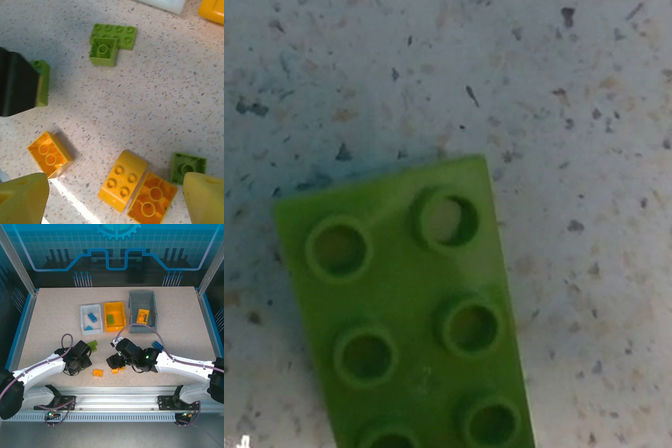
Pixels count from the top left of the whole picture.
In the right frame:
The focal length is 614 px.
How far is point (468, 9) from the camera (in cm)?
10.0
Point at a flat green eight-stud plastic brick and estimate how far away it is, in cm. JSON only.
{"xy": [409, 376], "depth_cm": 9.4}
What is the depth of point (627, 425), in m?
0.12
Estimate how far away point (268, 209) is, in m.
0.10
